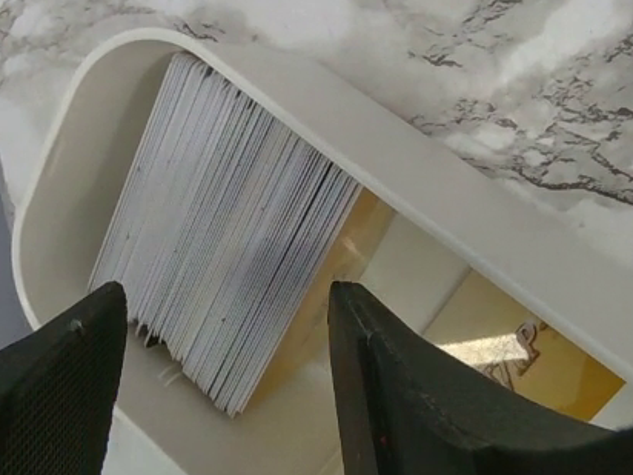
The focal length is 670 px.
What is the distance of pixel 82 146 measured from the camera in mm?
187

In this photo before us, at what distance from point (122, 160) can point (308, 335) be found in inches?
3.31

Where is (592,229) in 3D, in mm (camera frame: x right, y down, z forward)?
(81, -2, 204)

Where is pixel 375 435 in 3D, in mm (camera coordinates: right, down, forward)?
(8, 29, 101)

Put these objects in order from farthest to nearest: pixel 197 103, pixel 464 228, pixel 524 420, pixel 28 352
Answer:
pixel 197 103 → pixel 464 228 → pixel 28 352 → pixel 524 420

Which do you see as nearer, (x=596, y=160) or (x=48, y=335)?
(x=48, y=335)

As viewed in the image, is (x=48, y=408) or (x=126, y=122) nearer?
(x=48, y=408)

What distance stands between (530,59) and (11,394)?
17.3cm

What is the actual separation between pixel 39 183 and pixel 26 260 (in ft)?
0.080

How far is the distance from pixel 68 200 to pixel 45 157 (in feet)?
0.060

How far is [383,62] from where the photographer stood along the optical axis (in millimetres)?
219

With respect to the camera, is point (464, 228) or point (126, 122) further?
point (126, 122)

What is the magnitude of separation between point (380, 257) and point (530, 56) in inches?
3.09

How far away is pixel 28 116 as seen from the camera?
28.6 cm

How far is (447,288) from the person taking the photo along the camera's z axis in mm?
220

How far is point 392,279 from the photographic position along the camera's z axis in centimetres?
22.7

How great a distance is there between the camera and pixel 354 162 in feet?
0.473

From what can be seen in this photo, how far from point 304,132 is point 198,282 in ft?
0.220

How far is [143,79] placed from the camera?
0.184 meters

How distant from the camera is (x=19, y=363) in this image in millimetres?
94

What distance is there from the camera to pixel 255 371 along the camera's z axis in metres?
0.191

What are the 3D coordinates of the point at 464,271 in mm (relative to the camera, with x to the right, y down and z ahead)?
(46, 11, 217)

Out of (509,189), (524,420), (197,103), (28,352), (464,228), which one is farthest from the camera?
(509,189)
